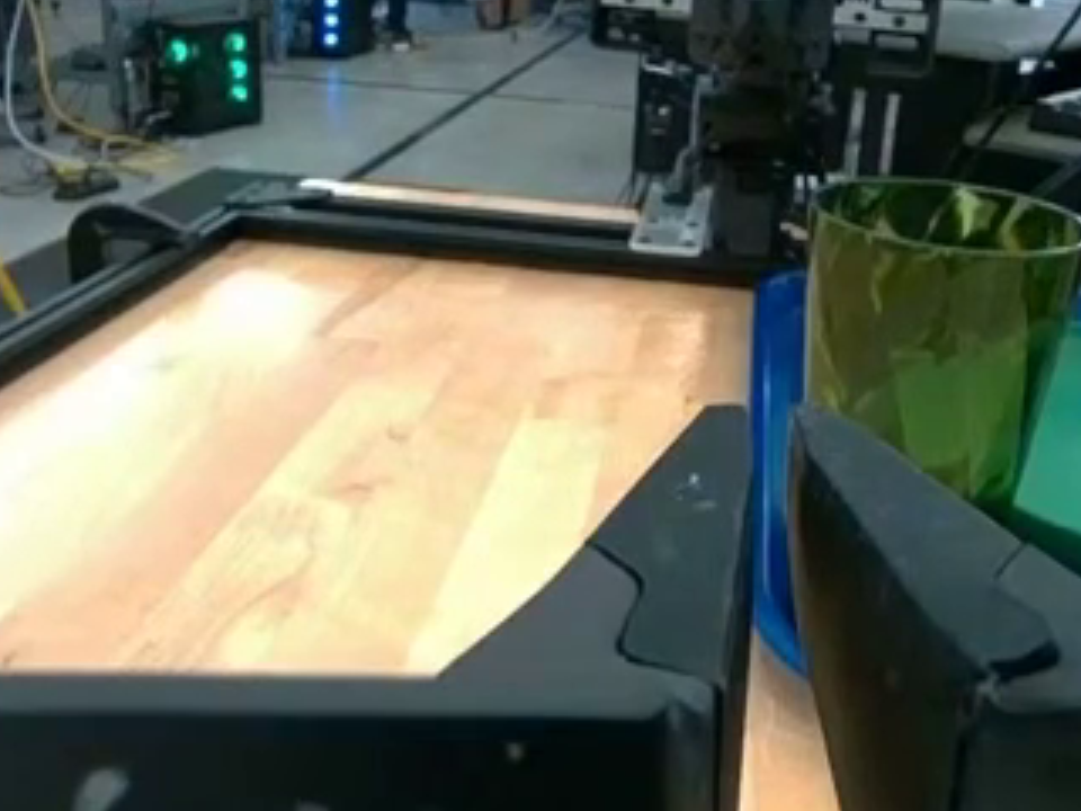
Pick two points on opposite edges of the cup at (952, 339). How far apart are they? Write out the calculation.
Real span ≈ 8.1 cm
Edge pixels: (807, 293), (1052, 371)
Span in pixels = √((1052 − 807)² + (371 − 293)²) = 257 px
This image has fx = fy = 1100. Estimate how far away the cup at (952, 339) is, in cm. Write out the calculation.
Distance from the camera = focal length × real span ÷ span in pixels = 1100 × 8.1 ÷ 257 = 34.7 cm
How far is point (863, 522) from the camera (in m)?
0.079
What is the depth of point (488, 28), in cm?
561.7
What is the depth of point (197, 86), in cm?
425.9
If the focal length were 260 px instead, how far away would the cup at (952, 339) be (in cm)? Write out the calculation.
Distance from the camera = focal length × real span ÷ span in pixels = 260 × 8.1 ÷ 257 = 8.2 cm
